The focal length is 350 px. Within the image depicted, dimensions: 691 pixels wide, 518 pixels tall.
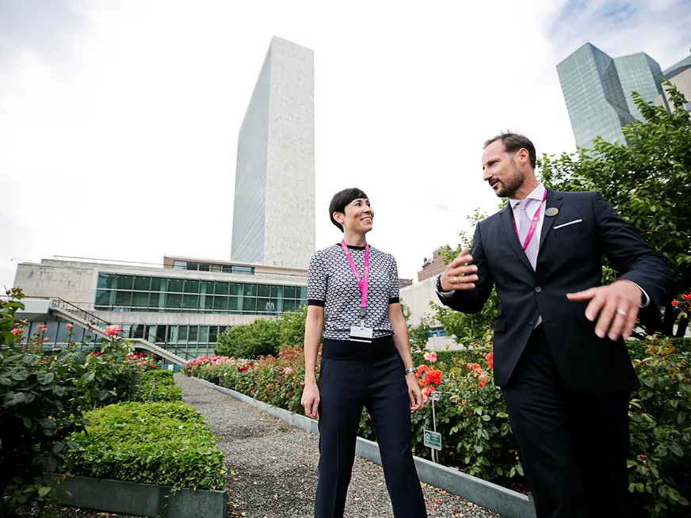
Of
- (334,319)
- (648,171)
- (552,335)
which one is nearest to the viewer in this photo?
(552,335)

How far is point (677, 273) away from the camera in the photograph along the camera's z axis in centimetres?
872

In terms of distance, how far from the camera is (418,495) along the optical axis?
1781 millimetres

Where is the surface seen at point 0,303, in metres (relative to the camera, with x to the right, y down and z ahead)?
(-1.99, 0.26, 2.03)

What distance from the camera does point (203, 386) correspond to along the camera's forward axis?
15564 mm

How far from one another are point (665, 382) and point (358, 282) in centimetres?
207

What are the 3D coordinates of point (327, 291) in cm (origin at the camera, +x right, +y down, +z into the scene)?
(-11, 20, 218)

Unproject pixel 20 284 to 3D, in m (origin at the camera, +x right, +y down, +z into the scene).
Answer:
(-31.17, 2.49, 33.75)

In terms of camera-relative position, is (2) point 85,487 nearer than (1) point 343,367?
No

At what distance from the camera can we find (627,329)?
1.14 meters

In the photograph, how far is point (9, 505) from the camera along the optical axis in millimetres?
1781

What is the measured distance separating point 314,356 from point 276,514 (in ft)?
5.58

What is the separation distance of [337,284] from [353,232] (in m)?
0.41

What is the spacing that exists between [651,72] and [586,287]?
110 metres

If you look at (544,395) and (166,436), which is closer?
(544,395)

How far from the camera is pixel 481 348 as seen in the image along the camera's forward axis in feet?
16.1

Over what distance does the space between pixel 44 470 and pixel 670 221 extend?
10612mm

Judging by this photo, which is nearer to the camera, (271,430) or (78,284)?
(271,430)

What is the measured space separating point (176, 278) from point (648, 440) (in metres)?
39.8

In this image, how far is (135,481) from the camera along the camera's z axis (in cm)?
276

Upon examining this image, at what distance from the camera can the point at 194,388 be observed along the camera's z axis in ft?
47.2

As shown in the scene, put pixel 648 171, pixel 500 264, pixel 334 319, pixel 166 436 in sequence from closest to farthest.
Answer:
pixel 500 264 → pixel 334 319 → pixel 166 436 → pixel 648 171

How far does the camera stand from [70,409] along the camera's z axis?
2399 mm
